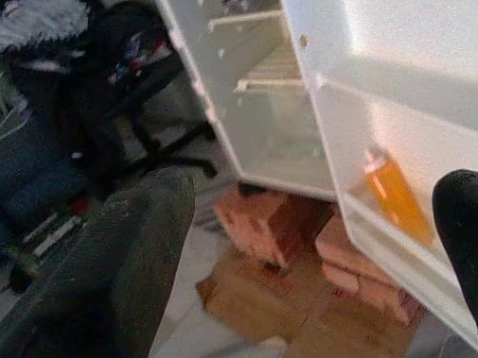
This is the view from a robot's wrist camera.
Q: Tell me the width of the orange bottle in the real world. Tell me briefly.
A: Something like 2.3 inches.
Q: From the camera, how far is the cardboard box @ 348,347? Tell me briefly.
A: Approximately 34.3 inches.
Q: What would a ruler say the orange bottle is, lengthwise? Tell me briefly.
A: Roughly 6.4 inches at its longest.
